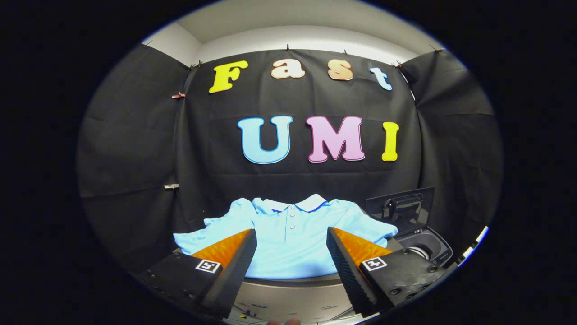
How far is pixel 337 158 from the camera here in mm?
848

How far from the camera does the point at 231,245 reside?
0.10 metres

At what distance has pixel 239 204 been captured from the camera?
0.39m

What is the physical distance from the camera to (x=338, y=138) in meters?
0.83

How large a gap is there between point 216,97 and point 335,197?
1.09 m

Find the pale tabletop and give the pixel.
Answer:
[292, 294]

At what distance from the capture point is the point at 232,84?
2.608ft

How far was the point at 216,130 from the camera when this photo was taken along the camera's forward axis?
0.82m

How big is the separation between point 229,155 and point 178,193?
541mm

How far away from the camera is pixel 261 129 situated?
826mm

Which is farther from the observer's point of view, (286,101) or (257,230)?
(286,101)

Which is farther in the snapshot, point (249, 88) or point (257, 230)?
point (249, 88)

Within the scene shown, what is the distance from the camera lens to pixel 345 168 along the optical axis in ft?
2.80

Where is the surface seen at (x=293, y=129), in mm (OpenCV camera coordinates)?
(11, -258, 830)

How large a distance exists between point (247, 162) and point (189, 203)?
586 millimetres

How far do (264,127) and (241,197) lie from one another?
0.51 meters

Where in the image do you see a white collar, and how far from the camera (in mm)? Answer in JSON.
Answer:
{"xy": [311, 203], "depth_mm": 353}

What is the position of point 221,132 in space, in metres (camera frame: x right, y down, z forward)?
(-0.438, -0.261, 0.824)

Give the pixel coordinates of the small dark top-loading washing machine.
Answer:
(428,248)
